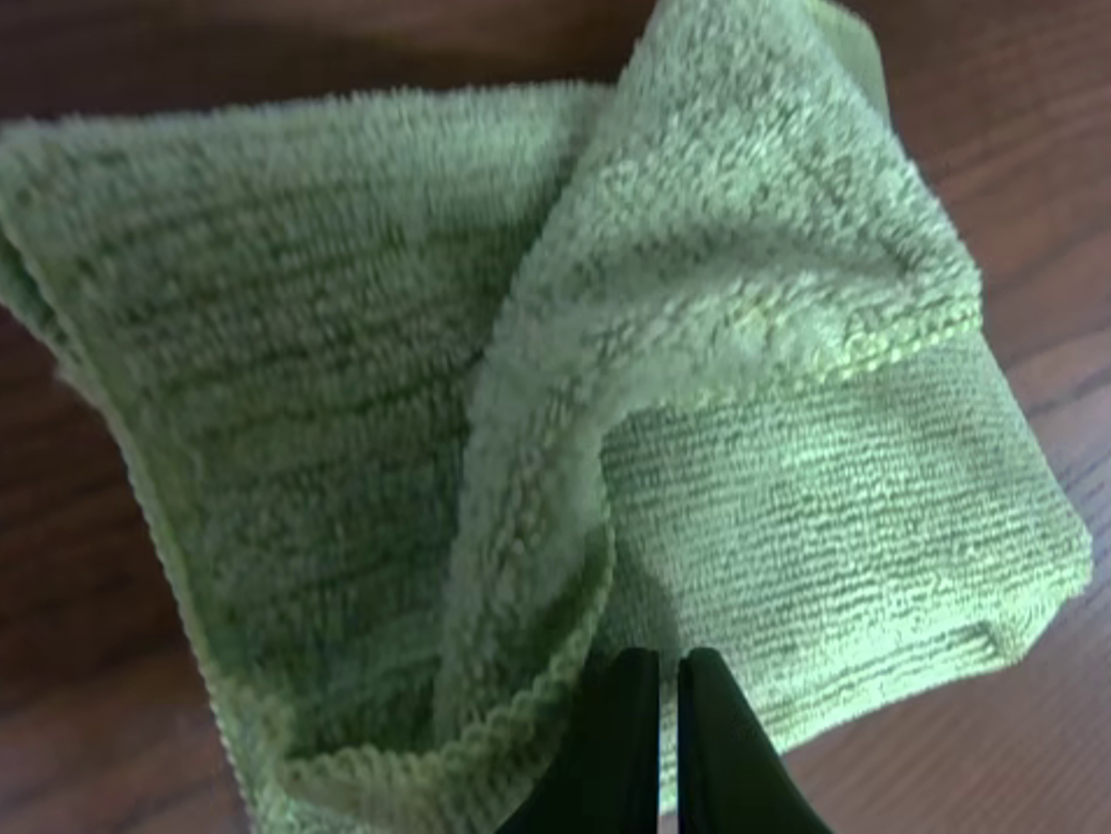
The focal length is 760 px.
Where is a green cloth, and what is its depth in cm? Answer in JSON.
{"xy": [525, 355], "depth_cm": 8.3}
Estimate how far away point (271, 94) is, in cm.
12.6
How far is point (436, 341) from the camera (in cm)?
9.4
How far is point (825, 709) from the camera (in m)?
0.12
